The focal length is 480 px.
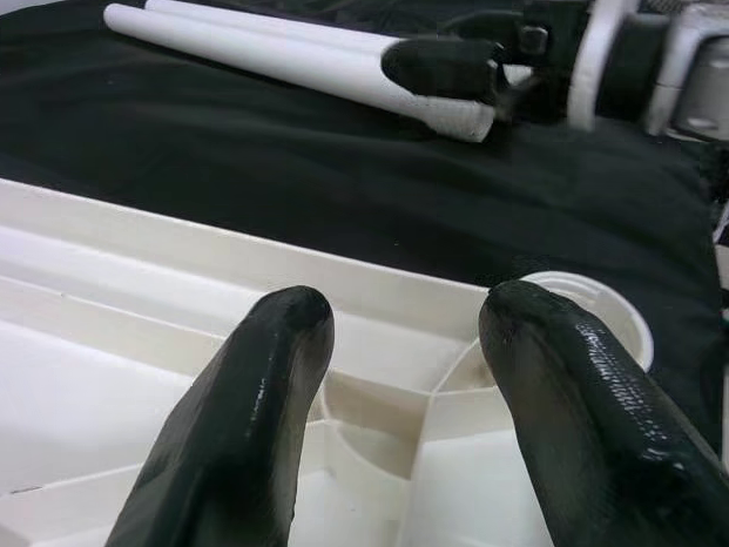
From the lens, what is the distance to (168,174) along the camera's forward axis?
348 mm

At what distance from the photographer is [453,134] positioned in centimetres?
37.0

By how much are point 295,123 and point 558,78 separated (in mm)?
233

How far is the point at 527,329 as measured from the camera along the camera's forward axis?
7.9 centimetres

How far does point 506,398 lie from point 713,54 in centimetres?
19.0

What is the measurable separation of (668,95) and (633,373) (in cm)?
19.3

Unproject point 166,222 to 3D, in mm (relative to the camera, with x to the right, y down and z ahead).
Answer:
(-99, -25, 236)

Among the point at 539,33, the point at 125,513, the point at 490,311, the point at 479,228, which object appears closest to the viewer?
the point at 125,513

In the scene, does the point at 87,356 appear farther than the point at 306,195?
No

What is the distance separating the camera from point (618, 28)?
209 mm

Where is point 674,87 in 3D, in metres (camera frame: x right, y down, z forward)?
(0.135, -0.081, 0.204)

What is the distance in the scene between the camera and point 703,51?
195 mm

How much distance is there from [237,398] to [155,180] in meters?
0.320

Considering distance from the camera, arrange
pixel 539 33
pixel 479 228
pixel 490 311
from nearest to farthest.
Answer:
pixel 490 311 < pixel 539 33 < pixel 479 228

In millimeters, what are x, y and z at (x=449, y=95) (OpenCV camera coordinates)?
(42, -88, 234)

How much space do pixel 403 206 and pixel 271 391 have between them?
27.1 cm

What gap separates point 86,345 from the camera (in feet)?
0.737

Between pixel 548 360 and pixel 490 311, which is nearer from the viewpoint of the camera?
pixel 548 360

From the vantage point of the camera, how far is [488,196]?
0.333m

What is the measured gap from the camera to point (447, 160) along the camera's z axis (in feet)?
1.177

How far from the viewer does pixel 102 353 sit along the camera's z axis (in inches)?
8.77

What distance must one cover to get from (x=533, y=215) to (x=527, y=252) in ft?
0.133

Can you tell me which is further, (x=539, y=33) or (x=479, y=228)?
(x=479, y=228)
